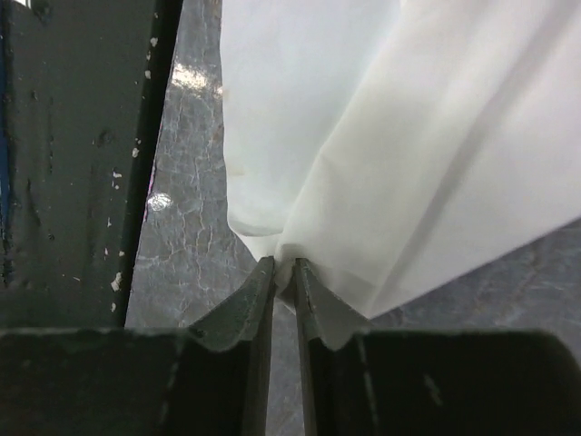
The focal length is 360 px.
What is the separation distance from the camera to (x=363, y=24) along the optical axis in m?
0.113

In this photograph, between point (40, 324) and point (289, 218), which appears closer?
point (289, 218)

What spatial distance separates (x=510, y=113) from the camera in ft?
0.377

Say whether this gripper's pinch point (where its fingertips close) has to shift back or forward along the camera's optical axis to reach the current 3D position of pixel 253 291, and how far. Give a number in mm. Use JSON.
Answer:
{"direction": "back", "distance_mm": 43}

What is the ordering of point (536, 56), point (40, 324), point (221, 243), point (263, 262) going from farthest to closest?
1. point (40, 324)
2. point (221, 243)
3. point (263, 262)
4. point (536, 56)

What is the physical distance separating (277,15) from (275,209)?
69 millimetres

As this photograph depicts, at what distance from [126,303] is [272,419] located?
10.7 cm

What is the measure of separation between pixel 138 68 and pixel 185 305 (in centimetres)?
11.1

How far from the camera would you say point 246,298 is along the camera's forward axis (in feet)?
0.328

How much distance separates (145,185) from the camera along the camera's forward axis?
15.4 cm

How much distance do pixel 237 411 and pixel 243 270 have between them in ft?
0.336

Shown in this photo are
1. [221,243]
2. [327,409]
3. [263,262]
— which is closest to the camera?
[327,409]

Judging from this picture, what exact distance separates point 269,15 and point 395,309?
0.418 ft

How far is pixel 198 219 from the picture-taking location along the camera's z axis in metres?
0.156

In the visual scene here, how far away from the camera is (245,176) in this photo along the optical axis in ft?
0.470

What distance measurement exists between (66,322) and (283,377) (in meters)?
0.126

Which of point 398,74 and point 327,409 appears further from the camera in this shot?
point 398,74

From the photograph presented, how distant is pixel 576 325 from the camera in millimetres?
146

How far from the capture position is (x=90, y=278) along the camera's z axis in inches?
7.13

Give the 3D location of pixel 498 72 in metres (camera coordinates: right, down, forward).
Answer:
(0.065, -0.046, 0.109)

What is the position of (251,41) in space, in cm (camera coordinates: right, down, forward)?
(-1.3, -6.1, 12.1)

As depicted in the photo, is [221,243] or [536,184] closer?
[536,184]

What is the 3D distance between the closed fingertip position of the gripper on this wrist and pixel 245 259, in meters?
0.021

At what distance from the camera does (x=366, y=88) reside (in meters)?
0.120

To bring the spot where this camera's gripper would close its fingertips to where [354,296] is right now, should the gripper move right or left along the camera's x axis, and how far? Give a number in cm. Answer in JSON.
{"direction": "right", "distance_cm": 3.0}

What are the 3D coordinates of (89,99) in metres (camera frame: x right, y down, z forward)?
(-0.079, -0.047, 0.139)

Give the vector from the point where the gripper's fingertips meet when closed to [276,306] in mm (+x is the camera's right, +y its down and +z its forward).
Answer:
(-4, 21, 20)
